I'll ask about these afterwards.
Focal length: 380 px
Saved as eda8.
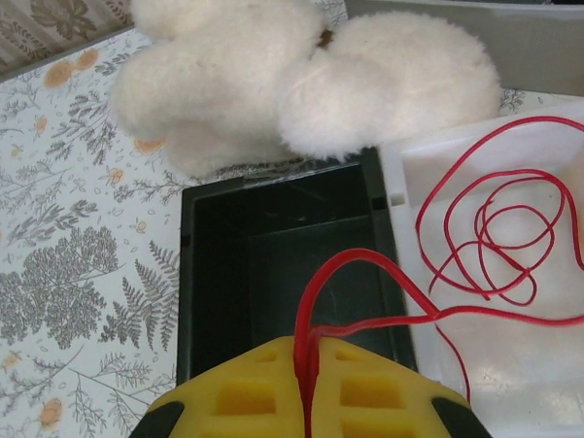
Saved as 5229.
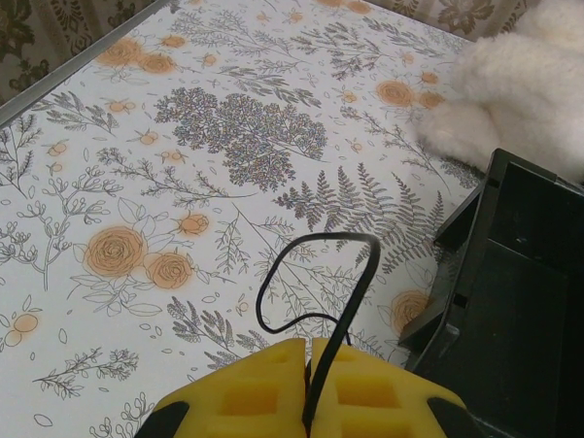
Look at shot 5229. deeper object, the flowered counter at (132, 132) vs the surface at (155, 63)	The surface at (155, 63)
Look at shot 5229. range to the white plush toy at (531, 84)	0.260 metres
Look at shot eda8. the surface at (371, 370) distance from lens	0.073 metres
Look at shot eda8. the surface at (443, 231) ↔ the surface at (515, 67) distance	0.118 metres
